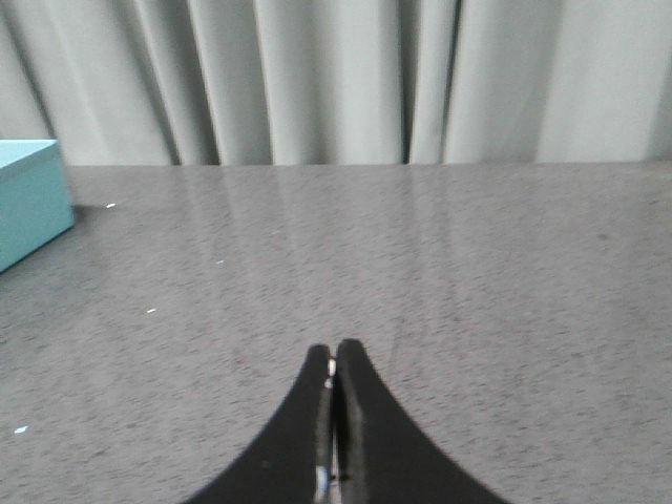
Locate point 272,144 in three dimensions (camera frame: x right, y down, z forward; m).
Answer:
(-0.091, -0.144, 0.782)

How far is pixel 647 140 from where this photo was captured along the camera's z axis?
0.61m

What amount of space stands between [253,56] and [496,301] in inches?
19.25

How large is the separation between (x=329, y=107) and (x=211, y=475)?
51.2 cm

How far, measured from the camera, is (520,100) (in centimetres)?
64.6

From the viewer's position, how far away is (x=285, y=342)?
398mm

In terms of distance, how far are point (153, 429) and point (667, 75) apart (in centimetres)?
62.0

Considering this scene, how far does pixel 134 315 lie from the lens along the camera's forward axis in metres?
0.45

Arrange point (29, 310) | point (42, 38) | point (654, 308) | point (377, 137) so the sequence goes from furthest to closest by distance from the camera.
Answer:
point (42, 38)
point (377, 137)
point (29, 310)
point (654, 308)

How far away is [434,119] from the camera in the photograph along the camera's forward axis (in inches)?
25.96

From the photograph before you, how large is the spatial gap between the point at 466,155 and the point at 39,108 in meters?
0.64

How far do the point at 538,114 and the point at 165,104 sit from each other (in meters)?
0.51

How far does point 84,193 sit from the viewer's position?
0.72m

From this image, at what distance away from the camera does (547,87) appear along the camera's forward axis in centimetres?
63.3

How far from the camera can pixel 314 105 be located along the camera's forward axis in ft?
2.33

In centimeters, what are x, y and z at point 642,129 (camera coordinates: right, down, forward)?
(36.1, -12.9, 61.0)

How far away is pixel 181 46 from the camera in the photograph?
71.9 cm

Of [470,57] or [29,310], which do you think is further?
[470,57]

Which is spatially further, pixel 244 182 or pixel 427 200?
pixel 244 182

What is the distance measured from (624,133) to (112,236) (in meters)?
0.61

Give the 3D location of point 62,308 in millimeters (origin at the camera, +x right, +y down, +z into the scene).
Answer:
(-245, 62, 473)

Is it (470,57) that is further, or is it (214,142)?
(214,142)

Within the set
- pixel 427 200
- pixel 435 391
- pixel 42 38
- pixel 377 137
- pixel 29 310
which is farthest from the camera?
pixel 42 38
